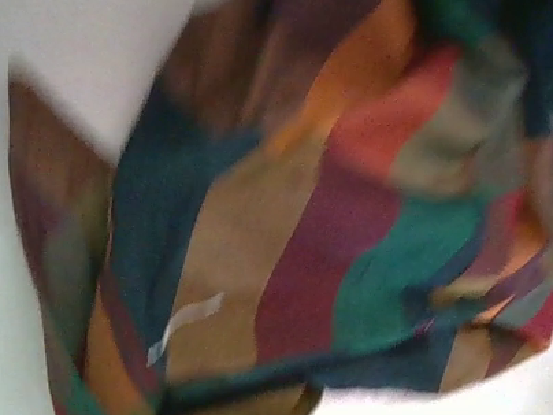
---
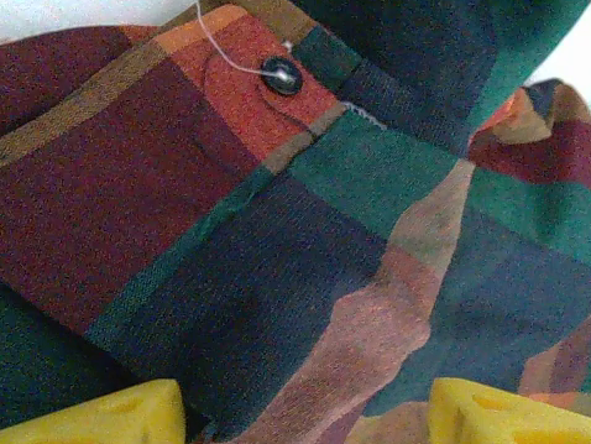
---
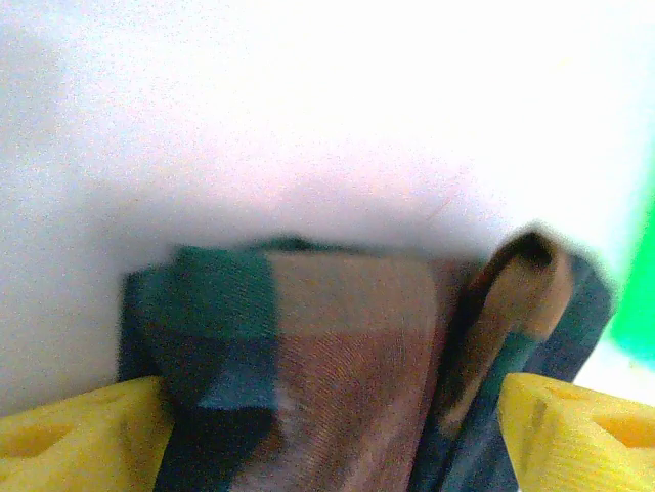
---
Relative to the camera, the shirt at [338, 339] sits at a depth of 8.4 centimetres.
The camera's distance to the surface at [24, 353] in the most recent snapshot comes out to 7.5 centimetres.
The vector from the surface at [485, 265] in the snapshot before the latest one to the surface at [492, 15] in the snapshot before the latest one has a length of 11.2 centimetres.
